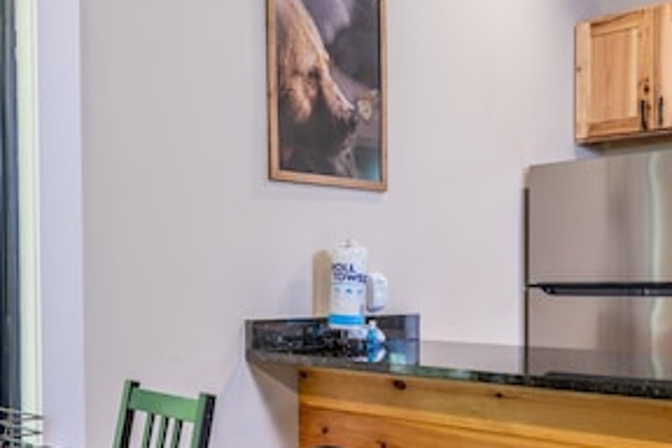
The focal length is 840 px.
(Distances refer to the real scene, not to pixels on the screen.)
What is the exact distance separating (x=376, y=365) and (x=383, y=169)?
3.64ft

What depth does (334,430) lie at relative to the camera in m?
2.85

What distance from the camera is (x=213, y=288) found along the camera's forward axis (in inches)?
107

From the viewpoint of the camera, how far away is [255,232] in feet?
9.39

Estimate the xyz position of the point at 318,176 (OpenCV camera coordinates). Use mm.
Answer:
(-72, -169, 3090)

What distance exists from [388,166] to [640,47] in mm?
1670

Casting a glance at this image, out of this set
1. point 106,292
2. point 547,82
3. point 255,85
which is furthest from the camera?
point 547,82

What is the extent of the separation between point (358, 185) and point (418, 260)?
0.49 metres

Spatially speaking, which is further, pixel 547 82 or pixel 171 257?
pixel 547 82

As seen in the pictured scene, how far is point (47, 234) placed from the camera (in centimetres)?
226

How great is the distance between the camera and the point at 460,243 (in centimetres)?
379

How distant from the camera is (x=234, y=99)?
2833 mm

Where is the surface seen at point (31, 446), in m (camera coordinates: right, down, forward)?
(-0.76, 0.56, 1.97)

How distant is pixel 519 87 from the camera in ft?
13.7

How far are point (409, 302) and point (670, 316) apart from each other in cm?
111

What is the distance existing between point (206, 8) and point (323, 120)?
0.61 m

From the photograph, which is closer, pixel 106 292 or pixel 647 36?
pixel 106 292

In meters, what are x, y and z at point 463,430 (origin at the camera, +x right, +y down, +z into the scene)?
(0.36, 0.61, 2.50)

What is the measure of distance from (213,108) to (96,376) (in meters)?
0.96

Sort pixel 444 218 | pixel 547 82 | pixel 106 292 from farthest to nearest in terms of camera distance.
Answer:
pixel 547 82 → pixel 444 218 → pixel 106 292

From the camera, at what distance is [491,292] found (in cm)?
395

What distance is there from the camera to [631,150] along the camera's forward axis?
15.5 ft

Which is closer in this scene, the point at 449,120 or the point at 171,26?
the point at 171,26
